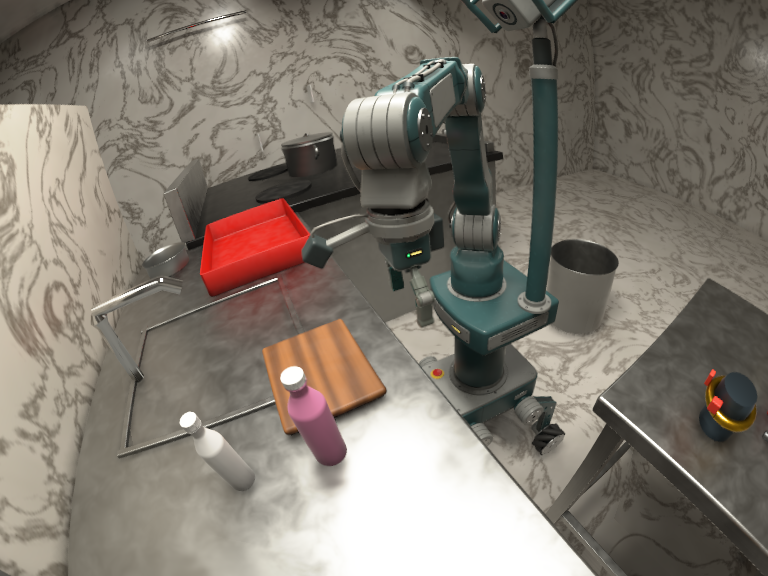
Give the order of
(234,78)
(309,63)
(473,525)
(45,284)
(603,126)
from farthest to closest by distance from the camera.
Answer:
(603,126), (309,63), (234,78), (45,284), (473,525)

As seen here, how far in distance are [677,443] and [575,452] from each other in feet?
3.185

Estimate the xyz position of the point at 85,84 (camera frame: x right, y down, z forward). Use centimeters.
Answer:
(-236.2, -161.1, 160.1)

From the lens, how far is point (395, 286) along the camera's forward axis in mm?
427

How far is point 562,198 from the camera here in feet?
11.607

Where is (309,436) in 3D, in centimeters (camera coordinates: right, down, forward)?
(-10.5, 20.9, 44.1)

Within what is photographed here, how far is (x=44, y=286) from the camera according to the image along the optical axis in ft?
1.927

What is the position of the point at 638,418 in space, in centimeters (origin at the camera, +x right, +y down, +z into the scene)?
(46.3, 23.7, 46.7)

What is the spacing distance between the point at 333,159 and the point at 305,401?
6.302 feet

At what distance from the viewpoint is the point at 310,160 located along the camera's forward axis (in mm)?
1957

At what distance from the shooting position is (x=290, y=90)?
2435 mm

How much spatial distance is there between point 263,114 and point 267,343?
2.390 m

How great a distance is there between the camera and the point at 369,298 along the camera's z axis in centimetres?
201.4

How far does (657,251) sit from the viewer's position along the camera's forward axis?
2353mm

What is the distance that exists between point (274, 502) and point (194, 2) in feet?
10.377

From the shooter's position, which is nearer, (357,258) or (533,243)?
(533,243)

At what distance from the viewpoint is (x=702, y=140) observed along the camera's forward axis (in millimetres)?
2616

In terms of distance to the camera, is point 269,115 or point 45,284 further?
point 269,115

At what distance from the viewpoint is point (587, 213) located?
3131 millimetres

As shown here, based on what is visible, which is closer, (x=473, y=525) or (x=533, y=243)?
(x=473, y=525)

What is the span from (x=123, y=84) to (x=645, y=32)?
5761 mm

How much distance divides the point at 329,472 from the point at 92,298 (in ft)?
3.257

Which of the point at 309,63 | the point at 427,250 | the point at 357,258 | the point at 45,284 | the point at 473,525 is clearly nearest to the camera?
the point at 427,250
